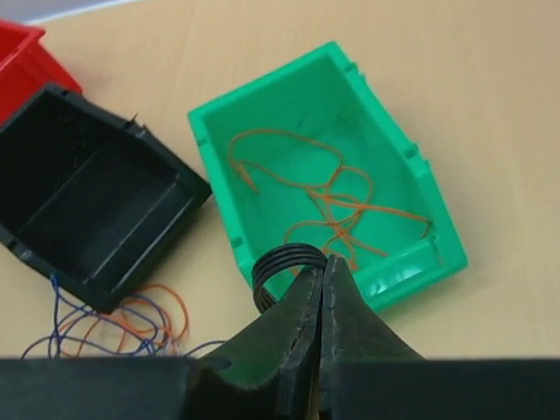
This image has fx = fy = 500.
How wide should I open the fingers to get around the black bin at pixel (73, 184)?
[a] 62 mm
[b] 18 mm
[c] 117 mm
[d] 33 mm
[c] 117 mm

How far away does the red plastic bin at pixel (11, 71) sit from the point where this was shot?
[a] 788 mm
[b] 269 mm
[c] 1351 mm
[d] 460 mm
[d] 460 mm

how far the black bin at pixel (73, 184) from the red plastic bin at pixel (11, 71)
[a] 65 mm
[b] 122 mm
[c] 230 mm
[b] 122 mm

